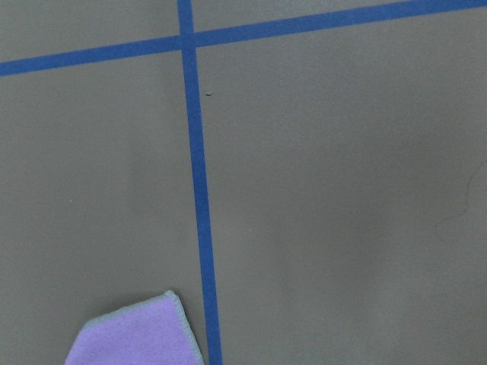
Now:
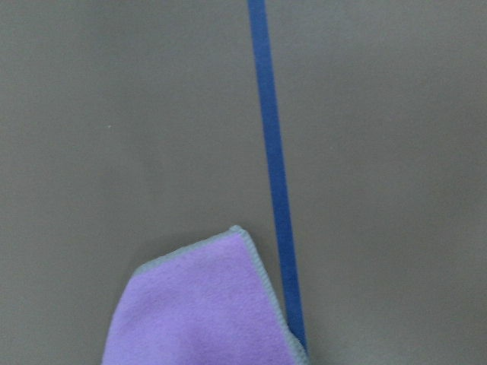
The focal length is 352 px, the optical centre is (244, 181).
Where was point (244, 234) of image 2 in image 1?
[176, 299]
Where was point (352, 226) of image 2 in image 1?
[266, 297]
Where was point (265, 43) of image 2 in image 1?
[199, 141]
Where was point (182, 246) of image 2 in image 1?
[126, 304]
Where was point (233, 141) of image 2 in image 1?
[171, 219]
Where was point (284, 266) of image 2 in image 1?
[209, 327]
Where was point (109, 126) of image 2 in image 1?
[70, 200]
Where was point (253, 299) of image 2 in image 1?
[180, 354]
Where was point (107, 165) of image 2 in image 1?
[67, 232]
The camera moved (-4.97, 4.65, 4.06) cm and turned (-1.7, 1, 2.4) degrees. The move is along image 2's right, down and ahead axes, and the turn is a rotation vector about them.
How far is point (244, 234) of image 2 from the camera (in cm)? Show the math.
Match in image 1: (176, 299)
Lens distortion: small
Corrected for the turn = (176, 299) rotated by (1.7, -1, -2.4) degrees = (175, 291)
Disparity in x = 175 − 244 = -69 px
Pixels from centre = 175 − 244 = -69 px
Depth = (focal length × move right − pixels from centre × move ahead) ÷ disparity = (352 × (-4.97) − (-69) × 4.06) ÷ (-69) = (-1749.44 − (-280.14)) ÷ (-69) = -1469.3 ÷ (-69) = 21.3 cm
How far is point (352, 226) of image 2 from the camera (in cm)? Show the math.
Match in image 1: (266, 297)
Lens distortion: small
Corrected for the turn = (266, 297) rotated by (1.7, -1, -2.4) degrees = (264, 285)
Disparity in x = 264 − 352 = -88 px
Pixels from centre = 264 − 244 = 20 px
Depth = (focal length × move right − pixels from centre × move ahead) ÷ disparity = (352 × (-4.97) − 20 × 4.06) ÷ (-88) = (-1749.44 − 81.2) ÷ (-88) = -1830.64 ÷ (-88) = 20.8 cm
